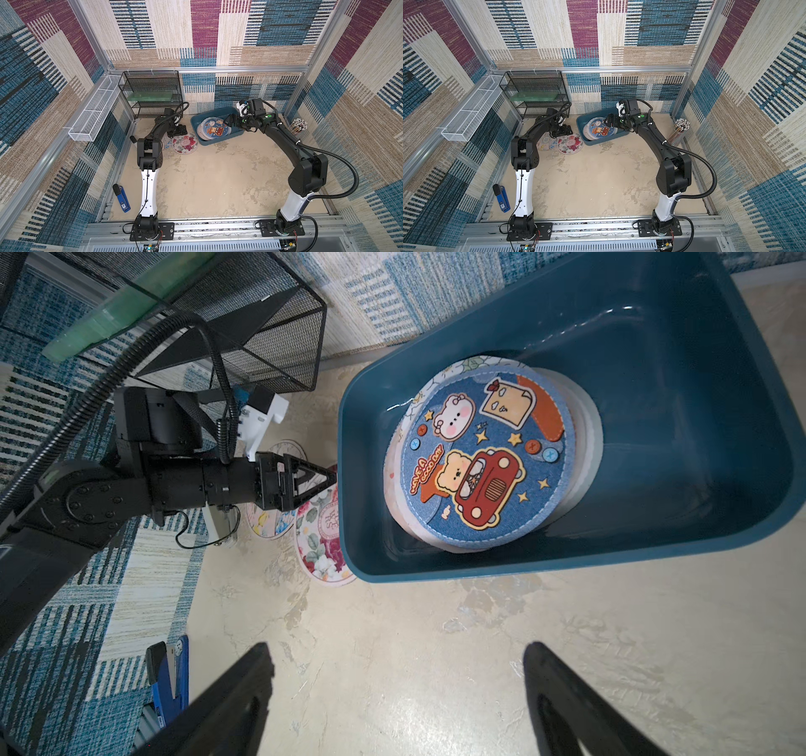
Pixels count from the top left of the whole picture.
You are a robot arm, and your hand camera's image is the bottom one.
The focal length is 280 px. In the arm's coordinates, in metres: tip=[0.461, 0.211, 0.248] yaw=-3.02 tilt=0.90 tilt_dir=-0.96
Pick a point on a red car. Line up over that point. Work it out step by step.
Red car: at (484, 457)
Spot straight below the gripper: (516, 618)
Gap right in the image: about -0.007 m
Gap up in the image: about 0.148 m
Image right, in the arm's axes = (cos(yaw), sin(yaw)) = (cos(-3.02), sin(-3.02)) = (-0.993, -0.121)
Image up, in the arm's axes = (-sin(yaw), cos(yaw)) = (0.121, -0.993)
Move = gap right * image right + gap up * image up = -0.007 * (-0.993, -0.121) + 0.148 * (0.121, -0.993) = (0.025, -0.146) m
New position = tip + move = (0.461, 0.211) + (0.025, -0.146) = (0.486, 0.065) m
Distance to move = sqrt(0.025^2 + (-0.146)^2) = 0.148 m
Lined up already (within 0.02 m)? 0.148 >= 0.02, so no
